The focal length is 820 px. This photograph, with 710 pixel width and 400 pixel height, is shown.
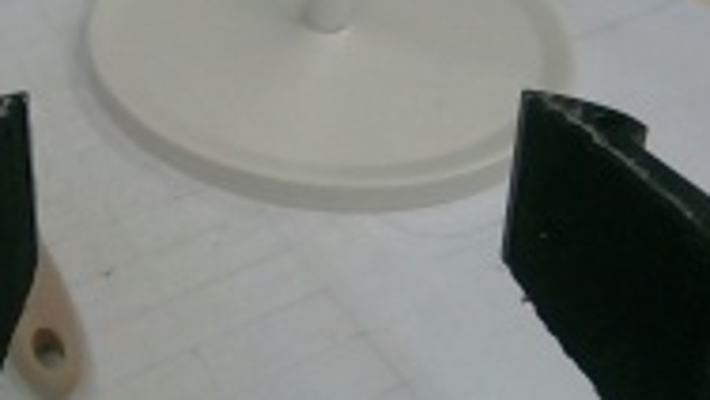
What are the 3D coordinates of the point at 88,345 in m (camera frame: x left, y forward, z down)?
(0.080, 0.241, 0.044)

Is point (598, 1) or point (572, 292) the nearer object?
point (572, 292)

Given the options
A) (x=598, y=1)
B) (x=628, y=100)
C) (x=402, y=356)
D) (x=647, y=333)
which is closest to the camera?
(x=647, y=333)

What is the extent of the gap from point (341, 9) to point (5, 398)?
20.8 cm

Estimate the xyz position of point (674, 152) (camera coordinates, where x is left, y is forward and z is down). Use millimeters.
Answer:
(-119, 343, -19)

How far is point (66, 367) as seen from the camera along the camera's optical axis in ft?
0.726

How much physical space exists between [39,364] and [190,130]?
0.109m

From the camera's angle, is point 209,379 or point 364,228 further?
point 364,228

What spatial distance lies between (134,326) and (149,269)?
0.023 meters

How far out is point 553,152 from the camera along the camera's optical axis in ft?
0.315

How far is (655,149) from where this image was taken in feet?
1.123

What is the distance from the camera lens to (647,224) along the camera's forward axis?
8.3cm

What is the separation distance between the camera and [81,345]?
23.7 centimetres

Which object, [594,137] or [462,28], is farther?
[462,28]

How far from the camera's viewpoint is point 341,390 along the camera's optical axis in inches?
9.64

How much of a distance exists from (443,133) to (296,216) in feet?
0.215

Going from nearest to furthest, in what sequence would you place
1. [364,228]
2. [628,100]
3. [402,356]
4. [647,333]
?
[647,333] → [402,356] → [364,228] → [628,100]

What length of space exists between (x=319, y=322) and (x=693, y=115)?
19.1 cm

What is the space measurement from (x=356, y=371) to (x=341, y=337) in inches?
0.46

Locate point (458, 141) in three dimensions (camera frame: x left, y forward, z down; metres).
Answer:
(-0.036, 0.314, -0.022)

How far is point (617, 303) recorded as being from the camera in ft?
0.286

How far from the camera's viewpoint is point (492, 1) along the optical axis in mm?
389

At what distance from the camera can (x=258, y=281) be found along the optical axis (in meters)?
0.268
